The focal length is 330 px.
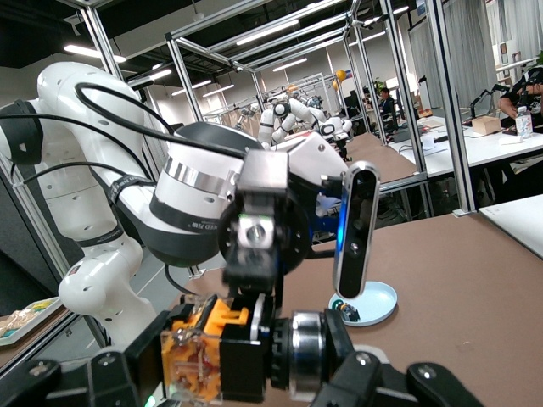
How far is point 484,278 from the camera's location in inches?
34.32

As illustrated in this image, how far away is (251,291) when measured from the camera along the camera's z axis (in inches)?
5.58

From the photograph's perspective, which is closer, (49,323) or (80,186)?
(80,186)

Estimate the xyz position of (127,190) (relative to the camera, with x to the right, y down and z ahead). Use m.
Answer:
(-0.168, -0.017, 0.378)

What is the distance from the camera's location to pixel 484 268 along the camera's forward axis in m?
0.91

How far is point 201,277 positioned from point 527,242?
1181 mm

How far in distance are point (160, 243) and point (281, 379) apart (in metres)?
0.24

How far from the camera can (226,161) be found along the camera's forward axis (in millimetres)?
306

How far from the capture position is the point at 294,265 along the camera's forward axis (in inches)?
7.45

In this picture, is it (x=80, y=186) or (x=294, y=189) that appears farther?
(x=80, y=186)

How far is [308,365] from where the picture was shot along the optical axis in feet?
0.39

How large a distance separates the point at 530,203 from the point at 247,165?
1.39m

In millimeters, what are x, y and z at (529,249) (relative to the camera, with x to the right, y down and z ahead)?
(733, 128, 930)

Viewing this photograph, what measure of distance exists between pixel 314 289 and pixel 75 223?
2.346ft

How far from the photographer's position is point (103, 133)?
0.42 meters

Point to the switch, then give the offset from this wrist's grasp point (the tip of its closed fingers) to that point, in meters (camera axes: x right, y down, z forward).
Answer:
[229, 348], offset (-0.005, -0.008, -0.045)

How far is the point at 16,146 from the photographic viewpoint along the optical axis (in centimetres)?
49.7

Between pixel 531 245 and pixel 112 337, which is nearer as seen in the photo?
pixel 112 337
